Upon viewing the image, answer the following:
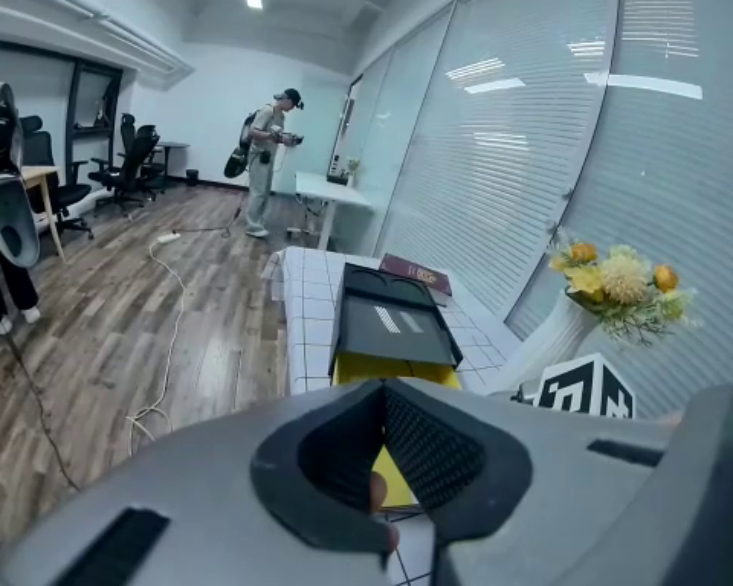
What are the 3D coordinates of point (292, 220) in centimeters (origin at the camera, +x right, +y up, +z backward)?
(-107.6, 103.0, -314.1)

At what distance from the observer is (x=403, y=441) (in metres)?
0.088

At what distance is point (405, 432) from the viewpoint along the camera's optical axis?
0.087m

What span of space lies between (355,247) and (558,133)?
1752 mm

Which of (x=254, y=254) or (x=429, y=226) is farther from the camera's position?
(x=254, y=254)

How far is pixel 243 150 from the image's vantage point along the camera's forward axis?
1.995 meters

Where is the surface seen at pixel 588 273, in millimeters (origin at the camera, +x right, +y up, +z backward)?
(295, 18, -232)

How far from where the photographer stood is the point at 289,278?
55.7cm

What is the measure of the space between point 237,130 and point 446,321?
4425 millimetres

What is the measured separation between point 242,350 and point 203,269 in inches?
36.09

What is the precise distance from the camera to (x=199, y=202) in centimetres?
275.5

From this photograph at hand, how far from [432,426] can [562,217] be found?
0.723 metres

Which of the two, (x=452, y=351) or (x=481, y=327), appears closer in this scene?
(x=452, y=351)

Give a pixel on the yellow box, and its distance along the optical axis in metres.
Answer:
(399, 370), 0.389 metres

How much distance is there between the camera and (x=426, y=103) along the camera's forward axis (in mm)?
1111

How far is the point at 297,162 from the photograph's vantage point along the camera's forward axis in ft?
11.977

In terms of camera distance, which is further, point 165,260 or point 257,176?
point 257,176

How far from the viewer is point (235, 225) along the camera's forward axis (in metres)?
2.498
